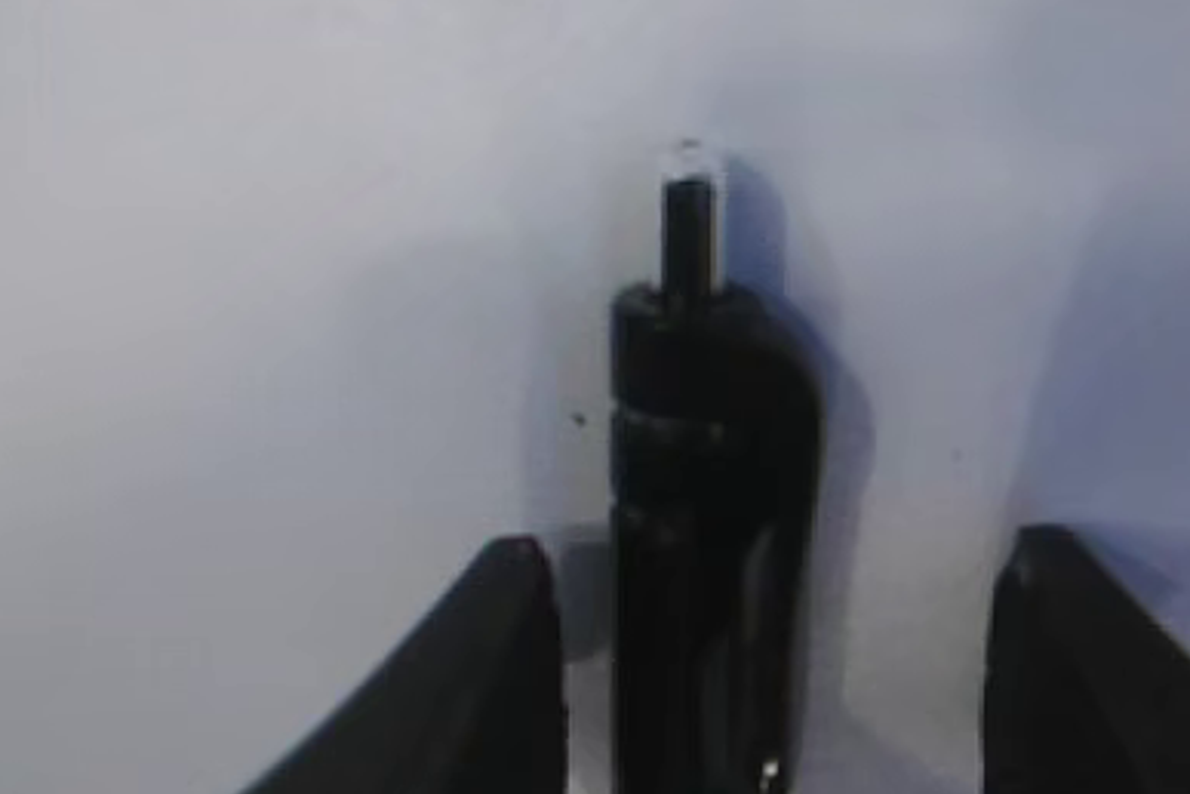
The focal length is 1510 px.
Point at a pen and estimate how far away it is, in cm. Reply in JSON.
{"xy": [711, 383], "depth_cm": 11.1}
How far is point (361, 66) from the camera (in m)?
0.12
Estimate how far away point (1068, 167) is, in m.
0.11
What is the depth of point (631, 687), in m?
0.12
